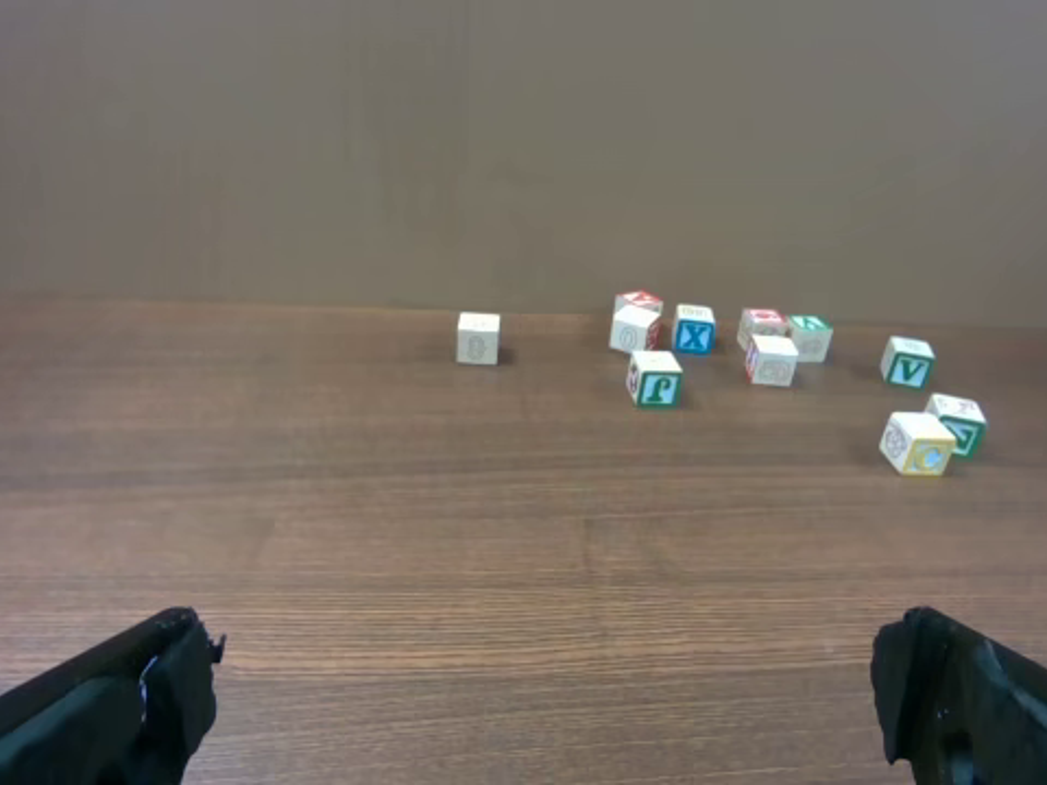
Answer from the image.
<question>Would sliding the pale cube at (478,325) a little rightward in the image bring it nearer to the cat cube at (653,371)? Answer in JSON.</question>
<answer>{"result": "yes"}</answer>
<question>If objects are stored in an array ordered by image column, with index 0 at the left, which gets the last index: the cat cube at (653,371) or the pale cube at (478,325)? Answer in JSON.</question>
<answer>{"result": "the cat cube"}</answer>
